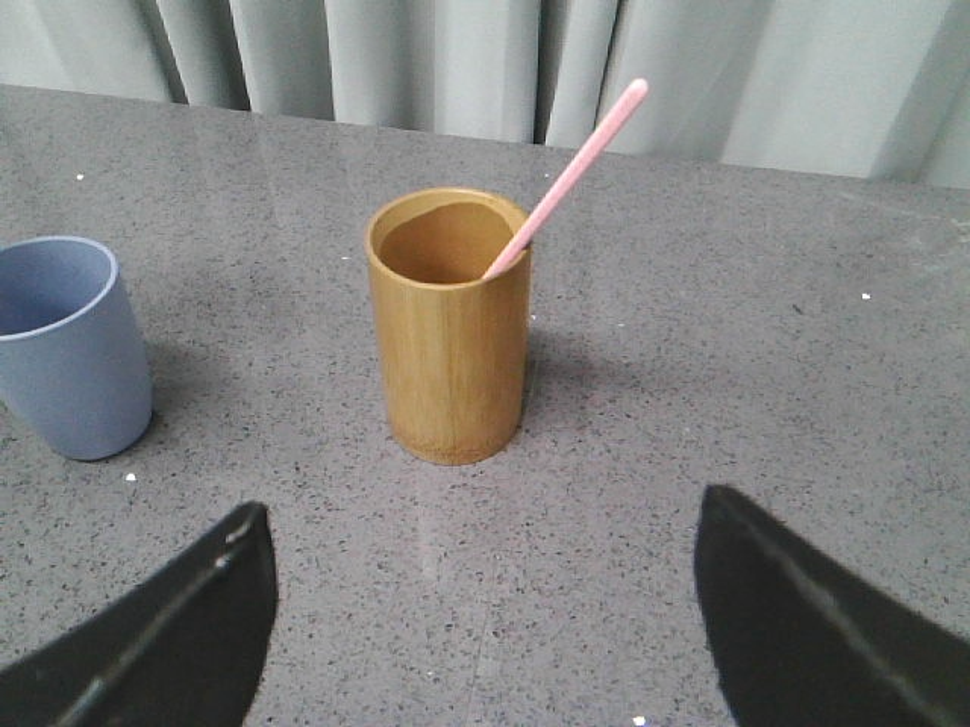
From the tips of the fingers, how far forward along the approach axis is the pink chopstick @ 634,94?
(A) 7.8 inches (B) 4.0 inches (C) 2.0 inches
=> A
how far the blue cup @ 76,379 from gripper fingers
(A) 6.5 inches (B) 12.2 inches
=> B
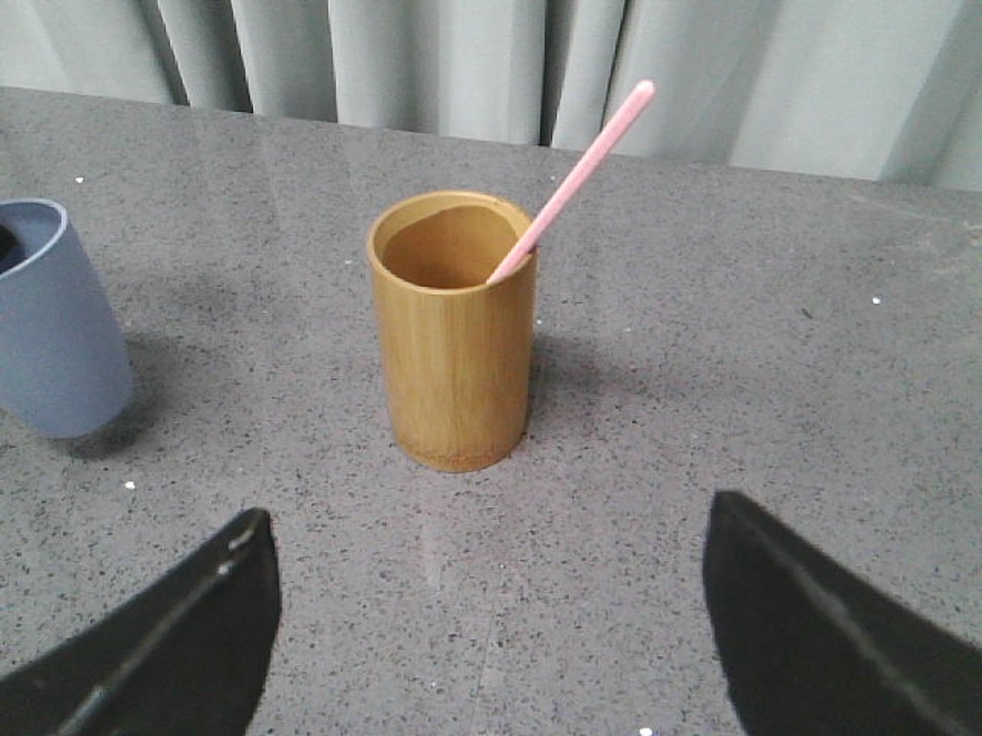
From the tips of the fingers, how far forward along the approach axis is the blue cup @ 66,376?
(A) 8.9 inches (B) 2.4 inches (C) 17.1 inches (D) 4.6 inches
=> A
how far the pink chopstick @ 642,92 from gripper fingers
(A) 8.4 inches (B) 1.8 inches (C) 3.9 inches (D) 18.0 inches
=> A
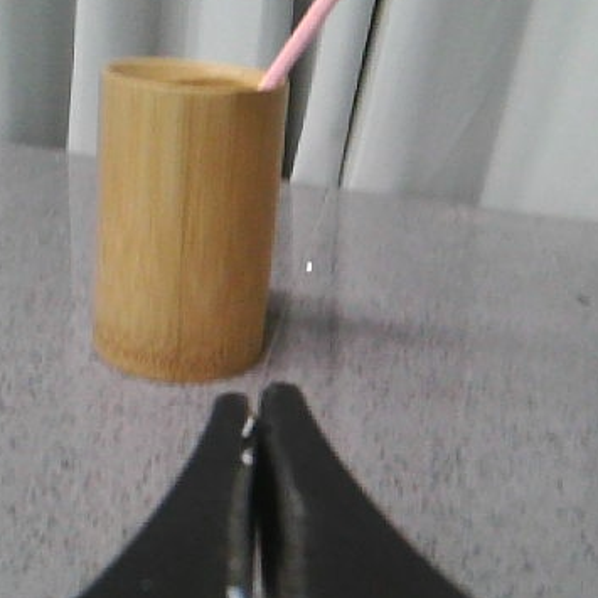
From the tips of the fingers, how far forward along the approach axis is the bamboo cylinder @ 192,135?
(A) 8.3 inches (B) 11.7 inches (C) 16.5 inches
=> A
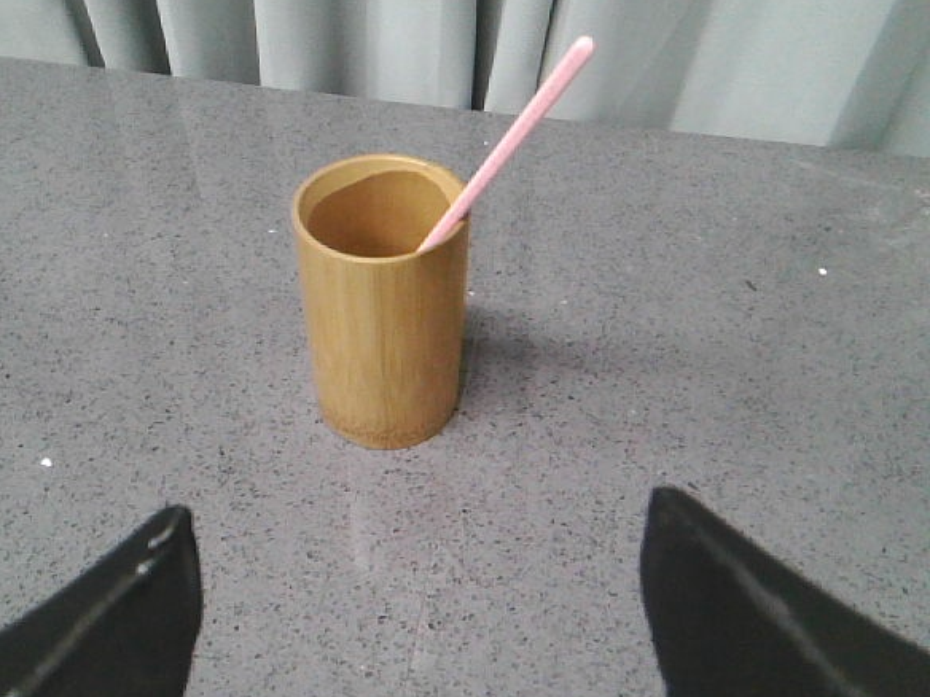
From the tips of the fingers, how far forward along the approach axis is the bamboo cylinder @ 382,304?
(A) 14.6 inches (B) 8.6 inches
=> B
